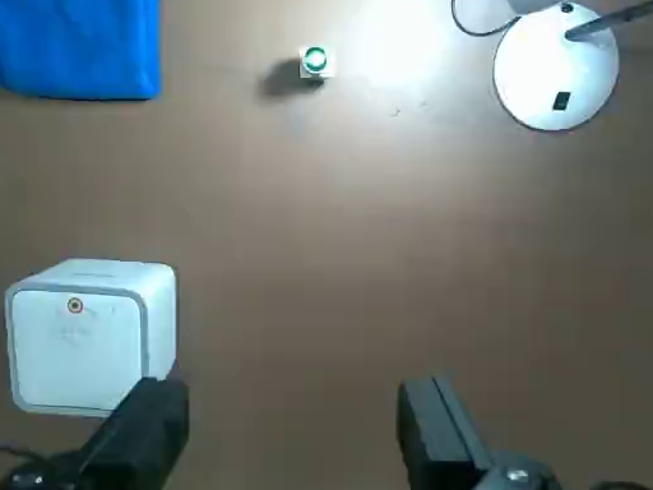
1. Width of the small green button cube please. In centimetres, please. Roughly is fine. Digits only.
3
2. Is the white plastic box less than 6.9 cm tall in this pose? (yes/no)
no
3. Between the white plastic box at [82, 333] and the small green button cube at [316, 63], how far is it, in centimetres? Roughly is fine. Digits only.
37
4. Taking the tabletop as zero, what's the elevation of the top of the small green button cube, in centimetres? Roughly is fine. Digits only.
8
